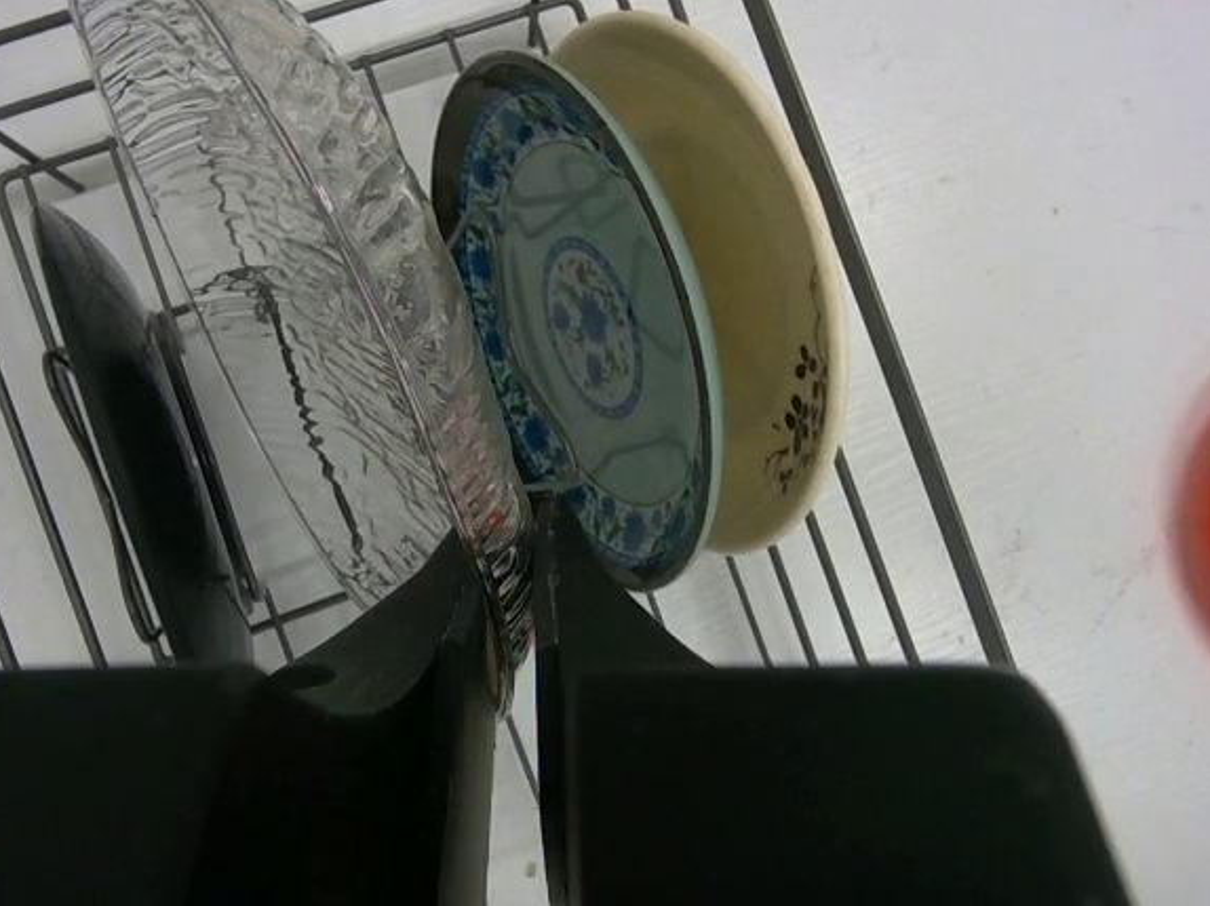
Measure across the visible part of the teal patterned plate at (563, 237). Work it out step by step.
Actual span ≈ 13.7 cm
Edge pixels: (505, 54), (674, 575)
Span in the image = √((674 - 505)² + (575 - 54)²) = 548 px
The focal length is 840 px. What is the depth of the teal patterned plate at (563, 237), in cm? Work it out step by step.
Distance = focal length · actual span / span in the image = 840 · 13.7 / 548 = 21.0 cm
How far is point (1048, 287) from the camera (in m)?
0.33
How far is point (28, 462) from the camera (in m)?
0.29
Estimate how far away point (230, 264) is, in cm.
16.7
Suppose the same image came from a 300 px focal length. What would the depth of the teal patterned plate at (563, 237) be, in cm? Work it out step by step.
Distance = focal length · actual span / span in the image = 300 · 13.7 / 548 = 7.5 cm
